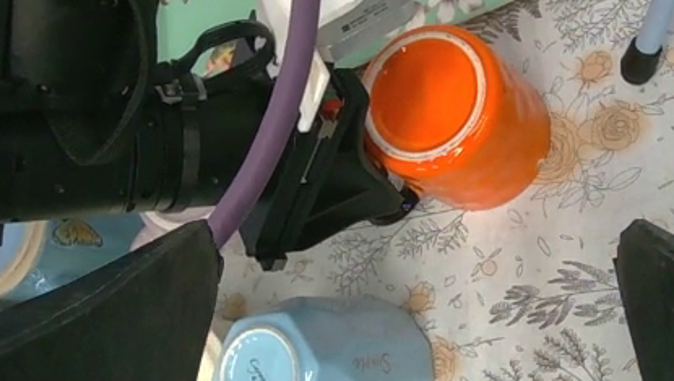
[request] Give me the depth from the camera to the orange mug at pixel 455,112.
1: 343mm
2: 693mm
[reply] 1
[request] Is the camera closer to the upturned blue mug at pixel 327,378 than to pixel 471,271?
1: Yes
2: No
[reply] 1
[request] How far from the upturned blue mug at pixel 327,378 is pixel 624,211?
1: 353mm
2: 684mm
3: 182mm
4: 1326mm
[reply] 3
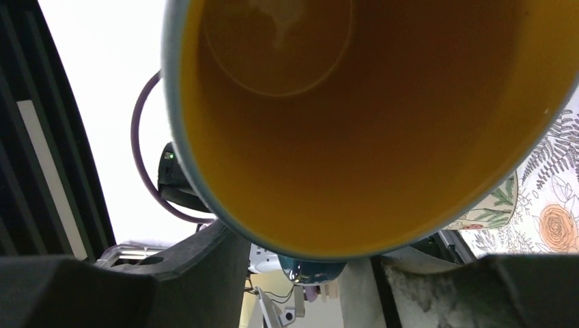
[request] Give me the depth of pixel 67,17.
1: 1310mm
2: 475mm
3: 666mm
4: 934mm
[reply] 3
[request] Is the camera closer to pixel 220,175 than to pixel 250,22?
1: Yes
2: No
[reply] 1
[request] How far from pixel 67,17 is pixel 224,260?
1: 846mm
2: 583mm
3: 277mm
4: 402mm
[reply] 1
